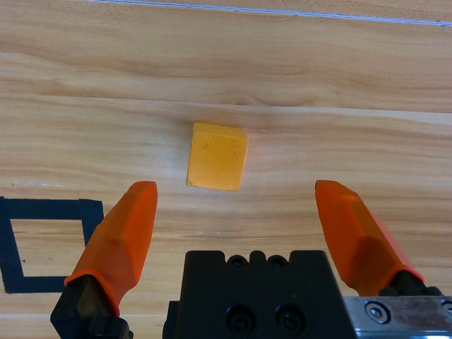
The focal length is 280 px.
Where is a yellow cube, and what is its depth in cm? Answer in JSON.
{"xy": [217, 156], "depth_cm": 19.3}
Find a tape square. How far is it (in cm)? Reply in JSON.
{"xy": [8, 244], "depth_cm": 25.1}
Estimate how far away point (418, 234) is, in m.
0.269
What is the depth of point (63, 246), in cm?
25.5
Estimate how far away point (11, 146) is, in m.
0.221
